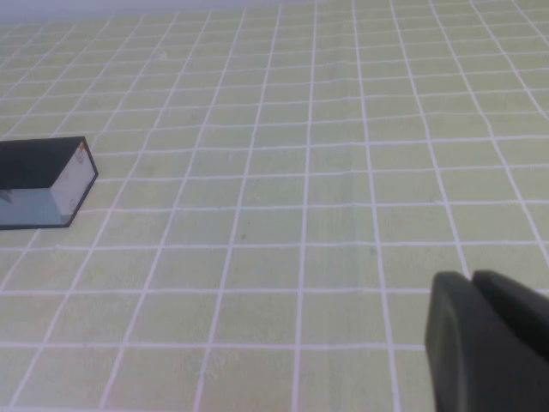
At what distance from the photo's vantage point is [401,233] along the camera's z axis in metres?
0.351

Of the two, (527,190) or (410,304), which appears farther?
(527,190)

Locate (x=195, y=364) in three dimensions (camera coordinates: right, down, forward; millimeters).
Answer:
(-42, 81, 285)

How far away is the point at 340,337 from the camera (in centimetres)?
29.1

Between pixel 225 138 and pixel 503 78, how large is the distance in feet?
0.904

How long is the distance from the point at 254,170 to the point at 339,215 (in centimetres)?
9.0

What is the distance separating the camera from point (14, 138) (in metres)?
0.505

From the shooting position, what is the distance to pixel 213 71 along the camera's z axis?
580mm

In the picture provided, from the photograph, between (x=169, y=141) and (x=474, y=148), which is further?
(x=169, y=141)

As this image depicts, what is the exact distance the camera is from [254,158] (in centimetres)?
43.6

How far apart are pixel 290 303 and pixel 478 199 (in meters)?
0.161

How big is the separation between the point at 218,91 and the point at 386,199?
0.244 meters

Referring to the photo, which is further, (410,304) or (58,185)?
(58,185)

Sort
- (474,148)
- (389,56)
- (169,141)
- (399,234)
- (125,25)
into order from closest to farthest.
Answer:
(399,234) < (474,148) < (169,141) < (389,56) < (125,25)

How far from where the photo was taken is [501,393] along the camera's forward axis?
68 millimetres

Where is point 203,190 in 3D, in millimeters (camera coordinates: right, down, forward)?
(-54, -20, 406)

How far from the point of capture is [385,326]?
0.294m

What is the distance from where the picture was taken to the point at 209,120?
494mm

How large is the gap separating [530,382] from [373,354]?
21.6cm

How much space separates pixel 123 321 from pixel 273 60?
0.376m

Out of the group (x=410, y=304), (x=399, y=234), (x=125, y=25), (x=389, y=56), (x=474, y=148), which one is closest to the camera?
(x=410, y=304)

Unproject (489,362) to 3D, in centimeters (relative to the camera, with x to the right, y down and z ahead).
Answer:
(3.2, 2.1, 7.7)

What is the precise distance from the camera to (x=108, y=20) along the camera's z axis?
74.8 cm
